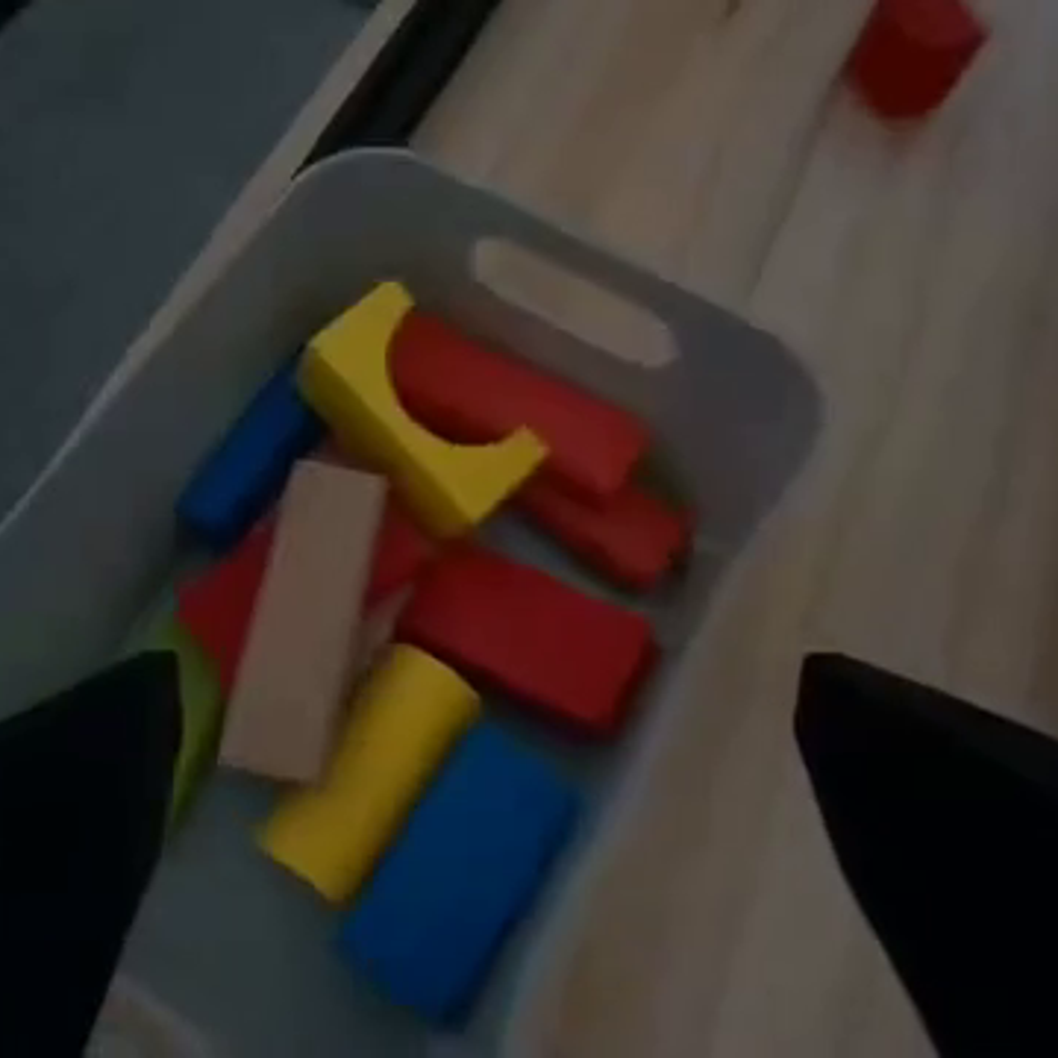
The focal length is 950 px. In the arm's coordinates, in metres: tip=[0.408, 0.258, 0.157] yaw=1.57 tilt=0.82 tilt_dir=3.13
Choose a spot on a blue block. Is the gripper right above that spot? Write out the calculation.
Blue block: at (456, 880)
Spot straight below the gripper: (457, 860)
Gap right in the image ≈ 0.000 m
Gap up in the image ≈ -0.004 m
Image right, in the arm's axes = (cos(yaw), sin(yaw)) = (cos(1.57), sin(1.57)) = (0.001, 1.000)
Image up, in the arm's axes = (-sin(yaw), cos(yaw)) = (-1.000, 0.001)
Move = gap right × image right + gap up × image up = 0.000 × (0.001, 1.000) + (-0.004) × (-1.000, 0.001) = (0.004, 0.000) m
Goal = tip + move = (0.408, 0.258) + (0.004, 0.000) = (0.412, 0.258) m
Length of the move = √(0.004² + 0.000²) = 0.004 m
Lined up (within 0.02 m)? 0.004 < 0.02, so yes
